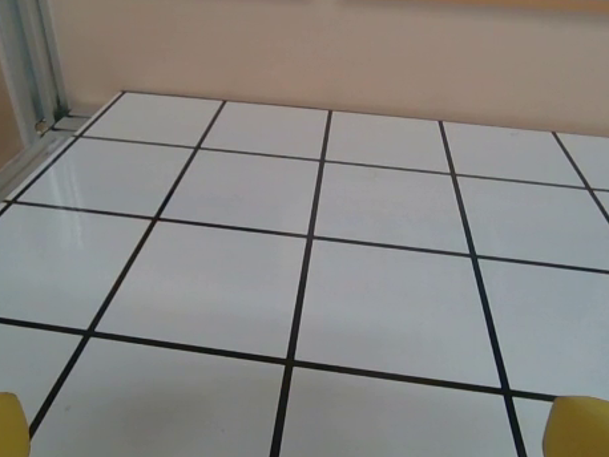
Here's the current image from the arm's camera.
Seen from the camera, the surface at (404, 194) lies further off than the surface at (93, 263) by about 8.3 centimeters.
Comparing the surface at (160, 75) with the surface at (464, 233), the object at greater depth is the surface at (160, 75).
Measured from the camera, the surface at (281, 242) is 32.4 centimeters away.
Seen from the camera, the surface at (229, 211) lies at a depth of 34.6 centimeters.
